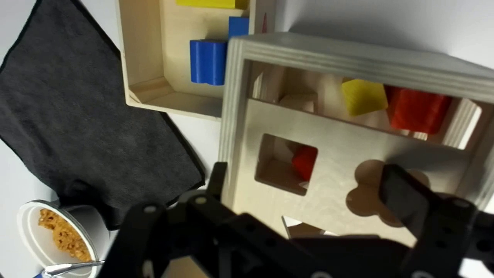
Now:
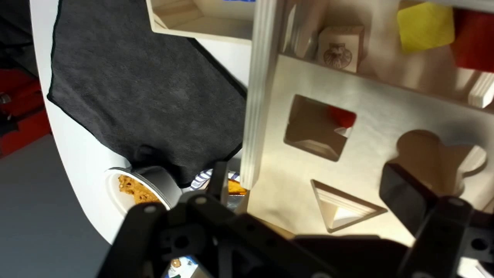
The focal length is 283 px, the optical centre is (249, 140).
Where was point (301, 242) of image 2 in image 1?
on the gripper
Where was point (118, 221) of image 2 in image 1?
[25, 255]
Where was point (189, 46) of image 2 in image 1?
hidden
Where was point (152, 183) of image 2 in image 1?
[78, 222]
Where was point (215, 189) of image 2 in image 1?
on the gripper
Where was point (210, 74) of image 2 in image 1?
[162, 129]
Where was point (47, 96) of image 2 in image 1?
out of view
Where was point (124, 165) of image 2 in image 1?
[50, 199]
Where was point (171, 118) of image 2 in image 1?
[115, 160]
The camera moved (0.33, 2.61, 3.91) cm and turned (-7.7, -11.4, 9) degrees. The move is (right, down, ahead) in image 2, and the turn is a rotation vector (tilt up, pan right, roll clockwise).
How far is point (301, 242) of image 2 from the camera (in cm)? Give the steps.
In image 1: it moves with the camera, so can't triangulate
Estimated depth ~ 9.4 cm
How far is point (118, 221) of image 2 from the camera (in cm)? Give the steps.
In image 1: (25, 255)
Lens distortion: small
Corrected for the turn = (25, 255) rotated by (7.7, 11.4, -9) degrees = (126, 227)
Disparity in x = 126 - 118 = 8 px, too small to triangulate
Estimated depth ~ 69.3 cm
